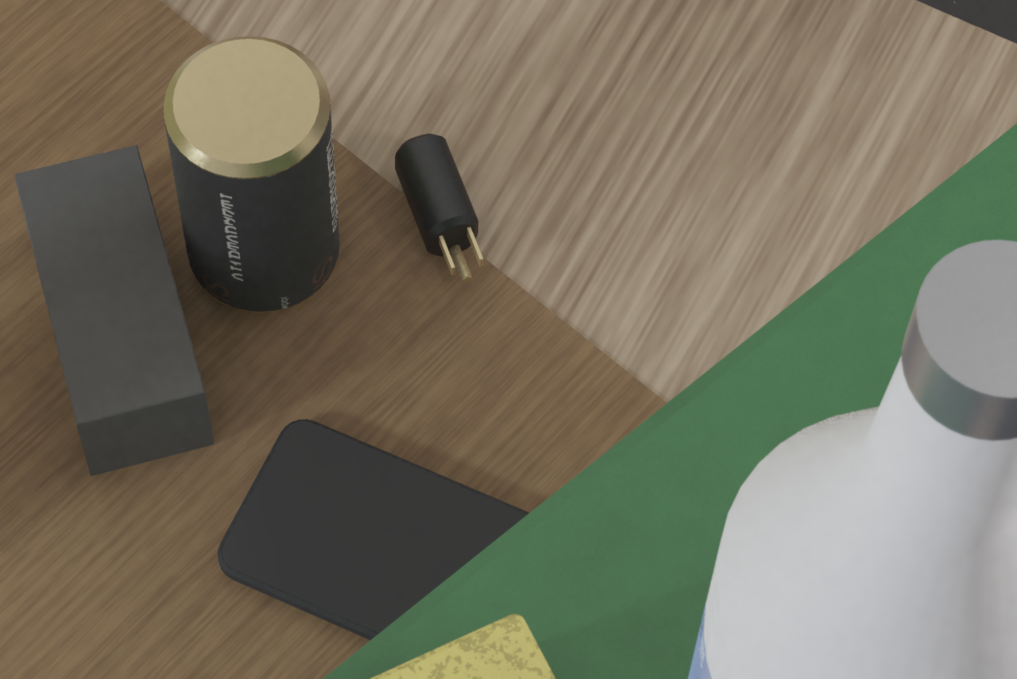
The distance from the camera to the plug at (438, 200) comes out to 117.1 cm.
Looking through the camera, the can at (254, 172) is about 107.2 cm away.
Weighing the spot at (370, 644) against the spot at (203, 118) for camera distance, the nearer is the spot at (370, 644).
